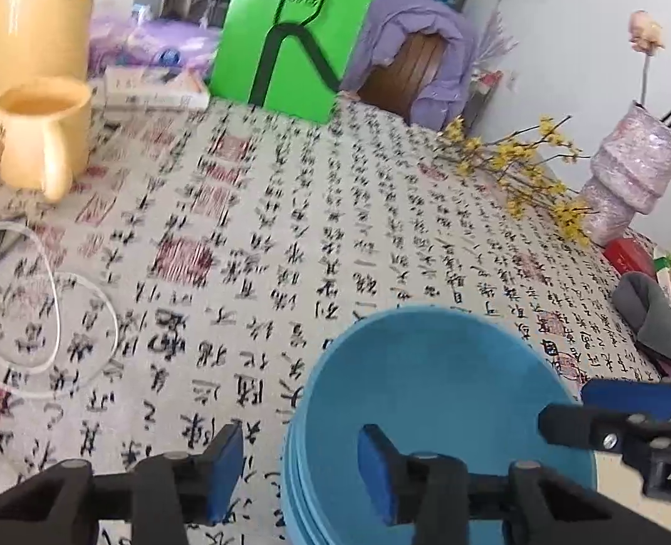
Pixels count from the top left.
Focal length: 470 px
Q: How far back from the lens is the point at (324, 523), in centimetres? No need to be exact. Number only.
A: 14
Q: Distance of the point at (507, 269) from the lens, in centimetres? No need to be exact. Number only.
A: 51
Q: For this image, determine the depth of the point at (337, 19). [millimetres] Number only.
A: 531
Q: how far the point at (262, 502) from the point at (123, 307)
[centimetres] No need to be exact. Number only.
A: 16
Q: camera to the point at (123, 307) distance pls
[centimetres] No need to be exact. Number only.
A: 30
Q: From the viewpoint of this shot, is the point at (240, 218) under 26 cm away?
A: No.
